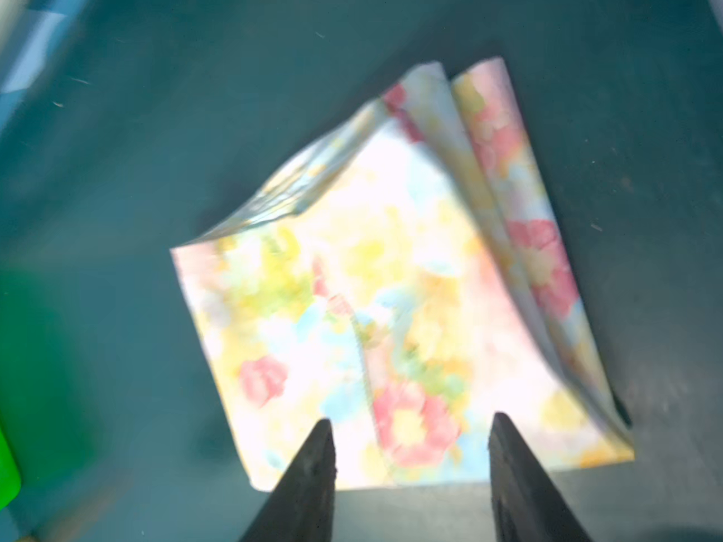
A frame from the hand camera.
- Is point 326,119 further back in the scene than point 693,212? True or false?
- true
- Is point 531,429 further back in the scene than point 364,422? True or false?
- false
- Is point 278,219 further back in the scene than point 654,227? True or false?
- true
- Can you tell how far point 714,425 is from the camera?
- 0.150 m
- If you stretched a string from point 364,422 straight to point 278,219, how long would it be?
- 0.115 m
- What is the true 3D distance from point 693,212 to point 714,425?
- 0.087 m
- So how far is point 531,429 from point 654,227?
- 0.095 m
